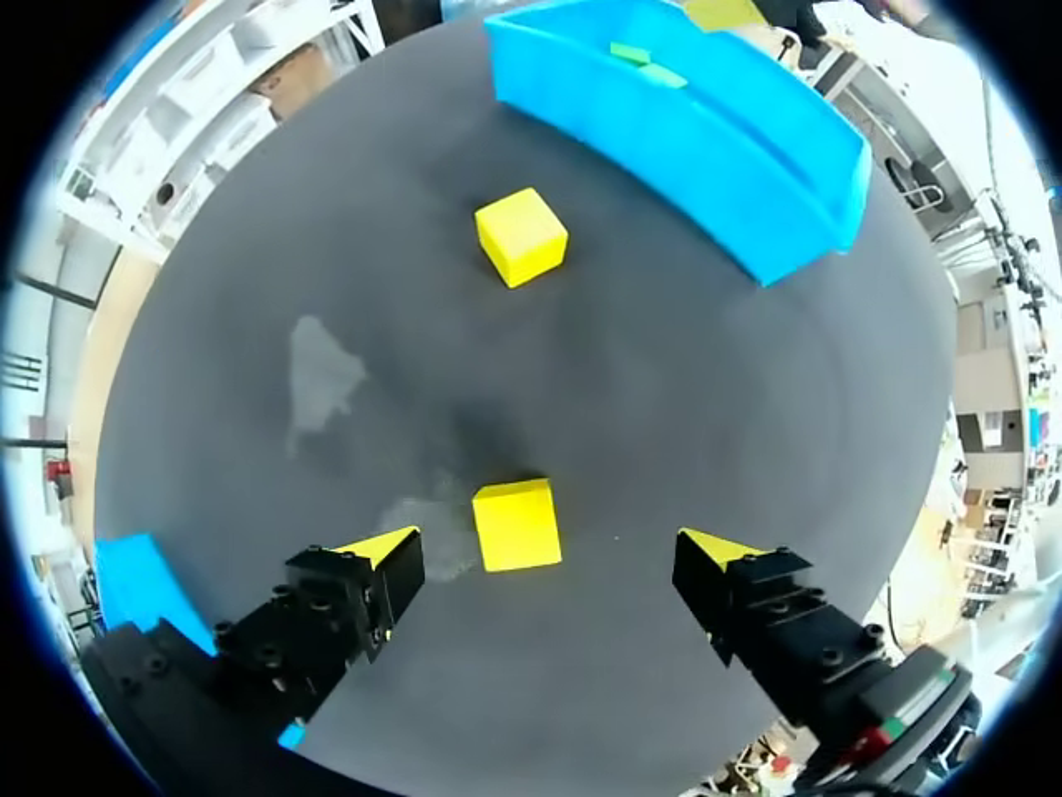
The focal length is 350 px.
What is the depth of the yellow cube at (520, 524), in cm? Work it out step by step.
True size ≈ 3.0 cm
Edges: (476, 531), (557, 520)
Size in pixels = √((557 - 476)² + (531 - 520)²) = 82 px
Distance = focal length · true size / size in pixels = 350 · 3.0 / 82 = 12.8 cm
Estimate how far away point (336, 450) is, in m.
0.151
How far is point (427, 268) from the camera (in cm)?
16.1
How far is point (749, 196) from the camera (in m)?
0.126
